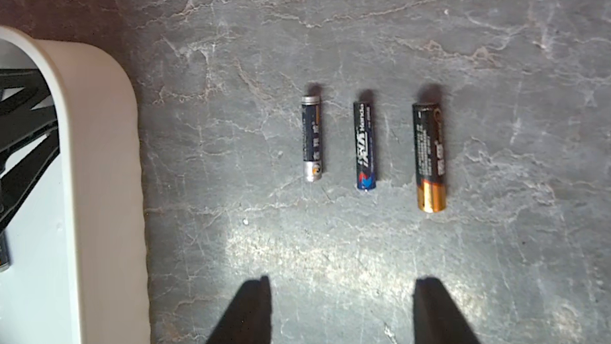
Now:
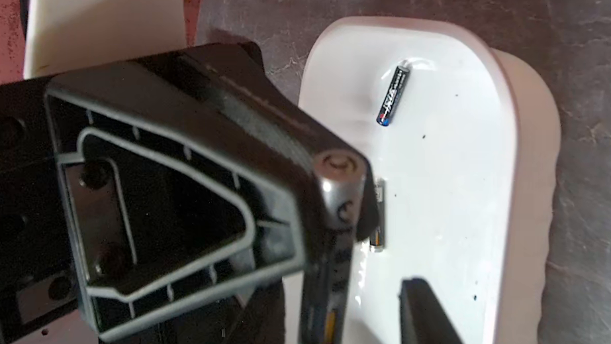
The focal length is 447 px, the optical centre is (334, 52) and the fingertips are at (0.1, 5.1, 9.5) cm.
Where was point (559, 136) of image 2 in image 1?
[134, 105]
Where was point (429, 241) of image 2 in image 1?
[53, 238]
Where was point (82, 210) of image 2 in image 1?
out of view
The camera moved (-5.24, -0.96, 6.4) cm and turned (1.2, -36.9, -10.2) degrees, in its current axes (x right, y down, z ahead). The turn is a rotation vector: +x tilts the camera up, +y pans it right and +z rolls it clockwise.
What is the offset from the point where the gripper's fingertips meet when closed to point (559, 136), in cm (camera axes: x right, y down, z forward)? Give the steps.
In image 1: (134, 105)
Lens distortion: small
With the camera's turn undone = (134, 105) rotated by (-1.2, 36.9, 10.2) degrees = (427, 102)
Disparity in x = 427 - 559 = -132 px
Pixels from centre = 427 - 334 = 93 px
Depth = (focal length · move right - pixels from centre · move ahead) / disparity = (447 · (-5.24) - 93 · 6.4) / (-132) = (-2342.28 - 595.2) / (-132) = -2937.48 / (-132) = 22.3 cm
Right of the camera ≈ 11.2 cm
Down from the camera ≈ 3.9 cm
Offset = (right, down, depth) - fingertips = (11.2, 3.9, 22.3) - (0.1, 5.1, 9.5) = (11.1, -1.2, 12.8) cm
Between the fingers? no
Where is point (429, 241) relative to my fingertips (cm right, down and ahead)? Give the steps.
In image 1: (53, 238)
Lens distortion: small
With the camera's turn undone = (53, 238) rotated by (-1.2, 36.9, 10.2) degrees = (345, 196)
Disparity in x = 345 - 429 = -84 px
Pixels from centre = 345 - 334 = 11 px
Depth = (focal length · move right - pixels from centre · move ahead) / disparity = (447 · (-5.24) - 11 · 6.4) / (-84) = (-2342.28 - 70.4) / (-84) = -2412.68 / (-84) = 28.7 cm
Right of the camera ≈ 6.1 cm
Down from the camera ≈ 11.3 cm
Offset = (right, down, depth) - fingertips = (6.1, 11.3, 28.7) - (0.1, 5.1, 9.5) = (6.0, 6.2, 19.2) cm
Between the fingers? no
